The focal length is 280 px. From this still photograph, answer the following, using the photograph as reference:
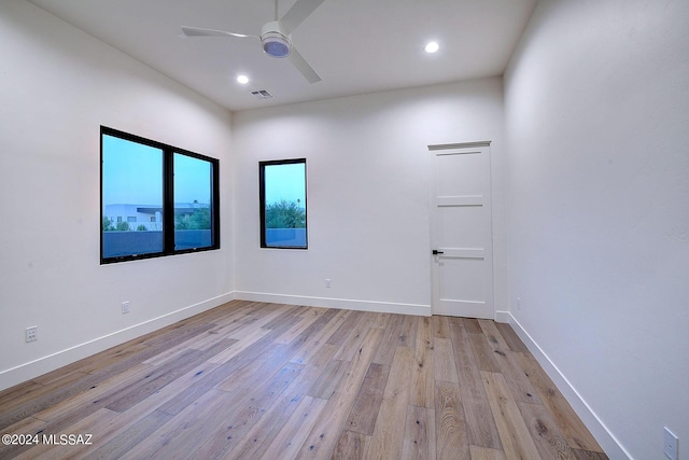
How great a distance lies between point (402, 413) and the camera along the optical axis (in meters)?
1.84

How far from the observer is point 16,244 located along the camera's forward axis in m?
2.21

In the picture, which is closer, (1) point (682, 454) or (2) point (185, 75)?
(1) point (682, 454)

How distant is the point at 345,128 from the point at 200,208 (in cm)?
243

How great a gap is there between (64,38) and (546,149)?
4.31 meters

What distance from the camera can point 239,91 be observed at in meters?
3.85

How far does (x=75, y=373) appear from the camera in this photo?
7.80 ft

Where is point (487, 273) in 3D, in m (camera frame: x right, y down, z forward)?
(1.86, 0.56, 3.62)

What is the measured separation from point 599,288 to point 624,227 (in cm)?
39

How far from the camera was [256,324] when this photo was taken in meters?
3.47

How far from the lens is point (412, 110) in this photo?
12.5 ft

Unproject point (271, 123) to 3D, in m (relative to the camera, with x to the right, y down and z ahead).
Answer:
(-1.15, -1.69, 4.40)

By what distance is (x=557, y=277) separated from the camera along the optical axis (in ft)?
6.84

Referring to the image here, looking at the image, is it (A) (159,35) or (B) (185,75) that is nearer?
(A) (159,35)

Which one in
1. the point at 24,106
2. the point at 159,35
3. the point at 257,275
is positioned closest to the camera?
the point at 24,106

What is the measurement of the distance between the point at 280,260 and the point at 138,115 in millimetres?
2540

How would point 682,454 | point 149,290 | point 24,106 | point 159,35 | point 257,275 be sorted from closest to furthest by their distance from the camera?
1. point 682,454
2. point 24,106
3. point 159,35
4. point 149,290
5. point 257,275

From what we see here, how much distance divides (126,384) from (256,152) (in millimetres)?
3376

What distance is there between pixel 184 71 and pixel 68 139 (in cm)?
149

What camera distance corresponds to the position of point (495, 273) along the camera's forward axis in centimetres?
356

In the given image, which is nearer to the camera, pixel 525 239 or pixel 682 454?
pixel 682 454

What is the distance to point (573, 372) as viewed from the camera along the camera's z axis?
1.86 m

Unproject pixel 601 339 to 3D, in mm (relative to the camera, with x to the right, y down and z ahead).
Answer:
(1420, 607, 1535)
